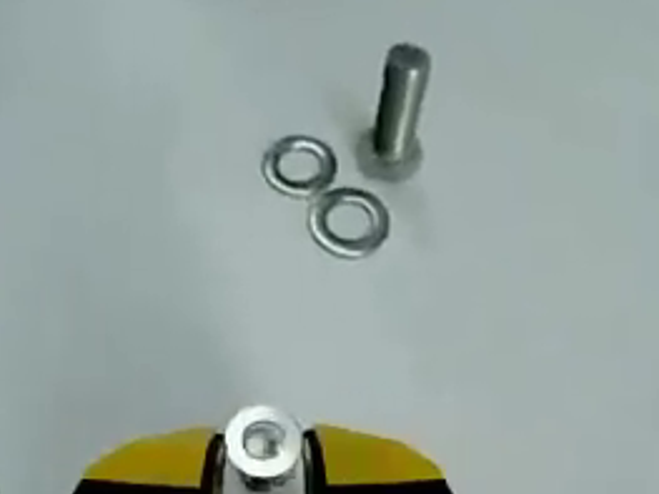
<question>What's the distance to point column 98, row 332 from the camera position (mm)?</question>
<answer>209 mm</answer>
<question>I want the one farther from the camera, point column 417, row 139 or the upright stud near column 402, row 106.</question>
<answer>point column 417, row 139</answer>
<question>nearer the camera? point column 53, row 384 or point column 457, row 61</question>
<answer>point column 53, row 384</answer>
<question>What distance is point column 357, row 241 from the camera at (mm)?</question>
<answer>240 mm</answer>
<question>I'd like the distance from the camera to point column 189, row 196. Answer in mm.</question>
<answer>248 mm</answer>
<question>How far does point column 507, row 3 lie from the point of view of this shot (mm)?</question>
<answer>353 mm</answer>
